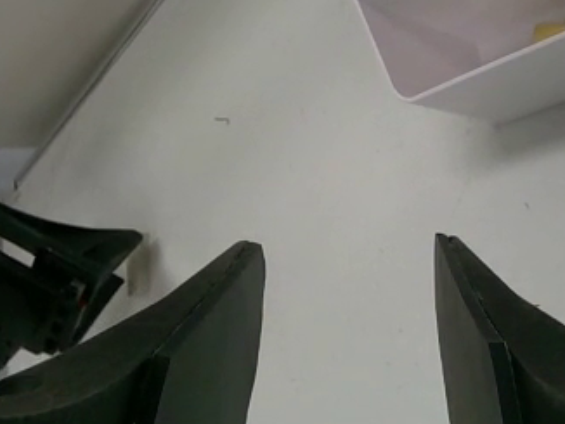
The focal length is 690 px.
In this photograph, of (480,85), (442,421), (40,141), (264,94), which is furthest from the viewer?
(40,141)

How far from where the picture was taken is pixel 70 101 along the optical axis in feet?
2.861

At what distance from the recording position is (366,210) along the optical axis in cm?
41.0

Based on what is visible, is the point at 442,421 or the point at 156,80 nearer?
the point at 442,421

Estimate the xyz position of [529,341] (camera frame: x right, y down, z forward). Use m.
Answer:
(0.032, 0.017, 0.086)

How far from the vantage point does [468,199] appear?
35.1 centimetres

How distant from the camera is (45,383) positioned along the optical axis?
3.16 inches

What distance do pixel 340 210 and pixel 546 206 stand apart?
0.145 metres

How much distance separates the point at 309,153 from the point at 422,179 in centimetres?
10.3

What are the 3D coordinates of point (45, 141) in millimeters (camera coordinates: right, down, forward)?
(-283, -87, 864)

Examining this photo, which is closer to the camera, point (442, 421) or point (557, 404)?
point (557, 404)

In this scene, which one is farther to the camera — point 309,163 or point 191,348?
point 309,163

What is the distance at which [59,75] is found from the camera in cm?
81.7

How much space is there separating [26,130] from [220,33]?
46.5 cm

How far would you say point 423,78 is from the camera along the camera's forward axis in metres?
0.313

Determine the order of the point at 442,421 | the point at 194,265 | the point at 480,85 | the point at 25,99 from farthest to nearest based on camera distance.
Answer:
the point at 25,99, the point at 194,265, the point at 442,421, the point at 480,85

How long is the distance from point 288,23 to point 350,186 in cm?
14.1

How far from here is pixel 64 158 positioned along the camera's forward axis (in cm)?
80.3

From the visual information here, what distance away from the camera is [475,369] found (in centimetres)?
9.6

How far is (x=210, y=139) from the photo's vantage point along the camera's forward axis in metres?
0.558

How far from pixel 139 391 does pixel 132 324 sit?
0.024 meters

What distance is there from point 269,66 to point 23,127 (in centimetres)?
52.5

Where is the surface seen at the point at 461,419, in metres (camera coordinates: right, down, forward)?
(0.031, 0.035, 0.116)
